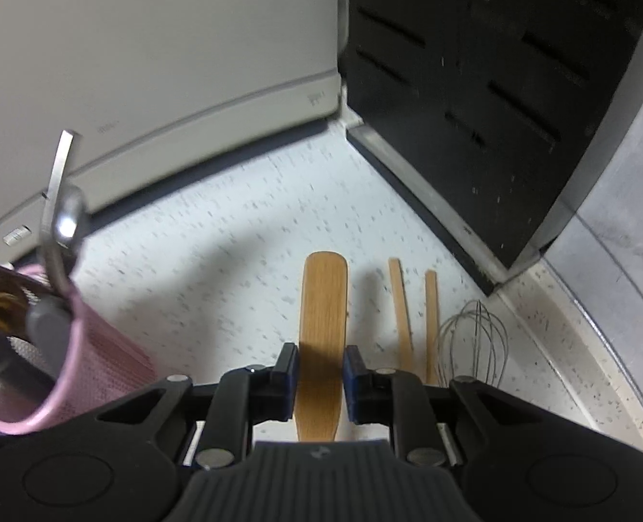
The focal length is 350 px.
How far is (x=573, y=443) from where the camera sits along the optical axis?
0.172 feet

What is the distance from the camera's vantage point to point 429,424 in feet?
0.223

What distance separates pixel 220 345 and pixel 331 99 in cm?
24.3

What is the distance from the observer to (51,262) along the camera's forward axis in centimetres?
13.1

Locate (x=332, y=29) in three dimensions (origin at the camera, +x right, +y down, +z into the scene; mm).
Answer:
(9, -197, 261)

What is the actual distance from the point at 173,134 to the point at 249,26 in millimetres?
107

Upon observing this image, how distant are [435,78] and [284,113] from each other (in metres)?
0.184

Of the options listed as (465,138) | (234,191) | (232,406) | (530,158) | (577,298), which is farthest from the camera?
(234,191)

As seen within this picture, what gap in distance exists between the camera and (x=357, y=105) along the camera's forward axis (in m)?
0.233

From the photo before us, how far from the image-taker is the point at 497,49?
11.5cm

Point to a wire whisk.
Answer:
[472, 344]

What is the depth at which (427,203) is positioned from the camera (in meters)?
0.220

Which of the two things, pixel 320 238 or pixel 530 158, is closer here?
pixel 530 158

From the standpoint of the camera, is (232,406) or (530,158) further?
(530,158)

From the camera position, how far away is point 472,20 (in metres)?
0.116

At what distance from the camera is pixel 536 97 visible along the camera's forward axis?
11.1cm

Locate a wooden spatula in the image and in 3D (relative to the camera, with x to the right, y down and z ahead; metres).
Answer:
(322, 320), at (0.000, 0.023, 0.139)

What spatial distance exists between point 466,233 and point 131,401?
0.626ft

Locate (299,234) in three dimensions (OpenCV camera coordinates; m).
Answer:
(-0.017, -0.021, 0.278)
